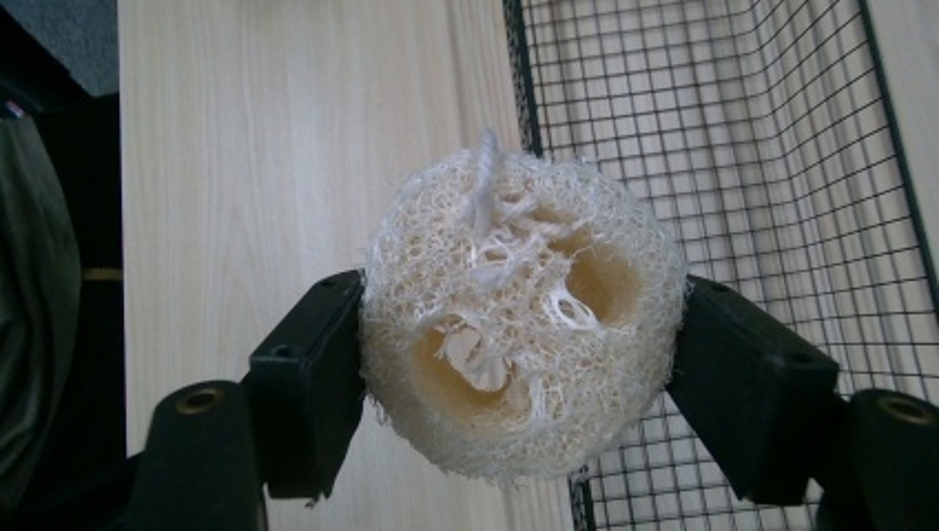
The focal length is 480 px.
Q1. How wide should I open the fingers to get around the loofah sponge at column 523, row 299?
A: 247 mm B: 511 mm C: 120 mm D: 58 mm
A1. D: 58 mm

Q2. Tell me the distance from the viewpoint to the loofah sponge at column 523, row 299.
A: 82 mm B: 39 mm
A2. A: 82 mm

